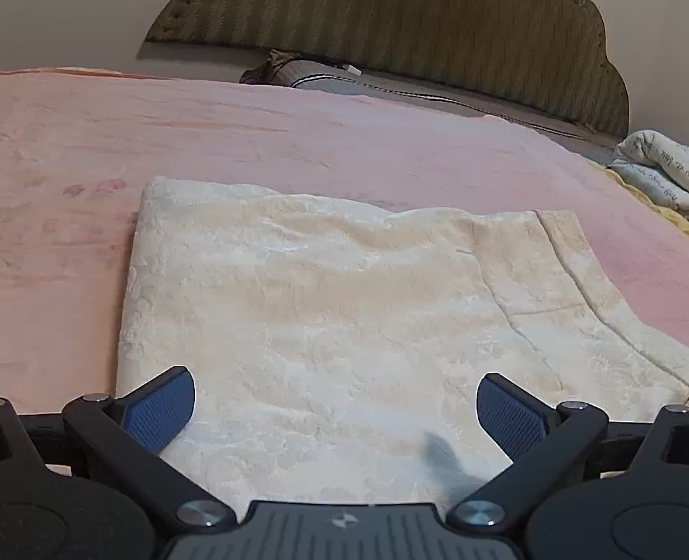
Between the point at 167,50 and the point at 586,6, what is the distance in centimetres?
157.4

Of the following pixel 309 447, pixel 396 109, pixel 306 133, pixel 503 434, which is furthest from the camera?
pixel 396 109

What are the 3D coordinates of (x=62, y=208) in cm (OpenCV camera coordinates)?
(-18.1, -4.5, 26.4)

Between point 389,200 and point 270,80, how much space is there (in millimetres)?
924

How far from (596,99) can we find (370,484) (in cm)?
211.3

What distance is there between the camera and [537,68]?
1584mm

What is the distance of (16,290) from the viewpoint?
191 mm

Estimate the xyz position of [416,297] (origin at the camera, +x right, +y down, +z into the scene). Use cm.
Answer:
(3.5, 0.8, 23.3)

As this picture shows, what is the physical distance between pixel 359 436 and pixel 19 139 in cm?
39.1

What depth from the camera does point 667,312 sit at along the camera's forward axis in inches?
13.86

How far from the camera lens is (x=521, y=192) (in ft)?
1.718

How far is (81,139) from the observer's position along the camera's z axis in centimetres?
36.5

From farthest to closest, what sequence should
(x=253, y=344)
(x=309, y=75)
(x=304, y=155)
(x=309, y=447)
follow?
1. (x=309, y=75)
2. (x=304, y=155)
3. (x=253, y=344)
4. (x=309, y=447)

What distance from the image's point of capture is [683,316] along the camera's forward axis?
0.350m

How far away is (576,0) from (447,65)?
67.3 centimetres

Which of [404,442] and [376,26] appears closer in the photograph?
[404,442]

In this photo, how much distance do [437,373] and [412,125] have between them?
53.4cm

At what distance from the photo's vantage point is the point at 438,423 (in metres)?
0.170

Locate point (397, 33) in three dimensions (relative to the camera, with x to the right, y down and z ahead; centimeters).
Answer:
(16.9, -77.8, 136.1)

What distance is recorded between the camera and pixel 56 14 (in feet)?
3.369

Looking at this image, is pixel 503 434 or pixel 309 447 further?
pixel 309 447

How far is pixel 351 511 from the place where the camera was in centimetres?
6.3
